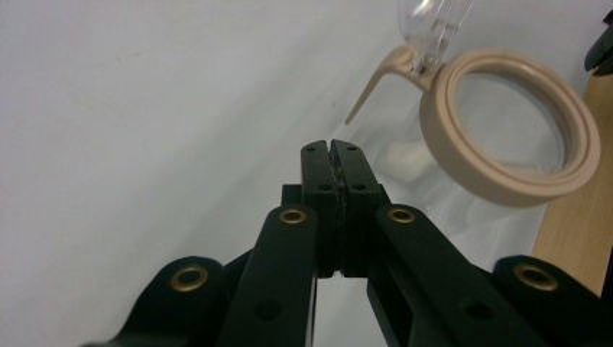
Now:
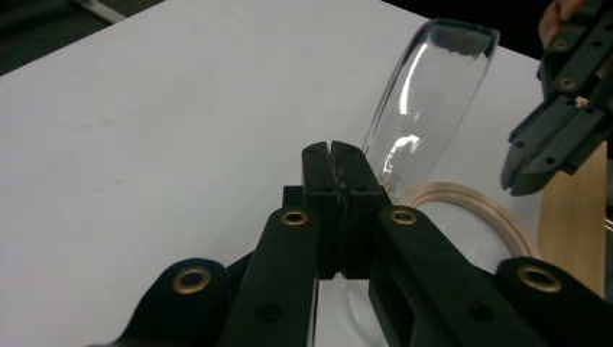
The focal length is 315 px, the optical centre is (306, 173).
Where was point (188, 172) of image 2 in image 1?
[211, 49]
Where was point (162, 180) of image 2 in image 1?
[184, 54]
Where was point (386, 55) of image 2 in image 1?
out of view
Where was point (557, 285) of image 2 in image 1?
on the gripper
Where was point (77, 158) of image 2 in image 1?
[91, 25]
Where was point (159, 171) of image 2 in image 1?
[180, 45]
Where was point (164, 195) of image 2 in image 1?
[186, 70]
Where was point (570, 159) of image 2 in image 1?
moved
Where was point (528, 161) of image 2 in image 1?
moved
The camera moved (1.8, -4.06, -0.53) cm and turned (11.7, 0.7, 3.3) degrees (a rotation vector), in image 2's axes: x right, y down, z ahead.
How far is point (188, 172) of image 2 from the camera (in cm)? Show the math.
Match in image 1: (211, 49)
Lens distortion: small
With the camera's turn undone = (211, 49) rotated by (-11.7, -0.7, -3.3) degrees = (207, 124)
Parallax in y = 124 - 172 = -48 px
Pixels from centre = 124 - 173 = -49 px
Depth = (focal length · move down - pixels from centre · move ahead) / parallax = (315 · (-4.06) - (-49) · (-0.53)) / (-48) = (-1278.9 - 25.97) / (-48) = -1304.87 / (-48) = 27.2 cm
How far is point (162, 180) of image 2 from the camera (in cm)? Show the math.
Match in image 1: (184, 54)
Lens distortion: small
With the camera's turn undone = (184, 54) rotated by (-11.7, -0.7, -3.3) degrees = (181, 130)
Parallax in y = 130 - 180 = -50 px
Pixels from centre = 130 - 173 = -43 px
Depth = (focal length · move down - pixels from centre · move ahead) / parallax = (315 · (-4.06) - (-43) · (-0.53)) / (-50) = (-1278.9 - 22.79) / (-50) = -1301.69 / (-50) = 26.0 cm
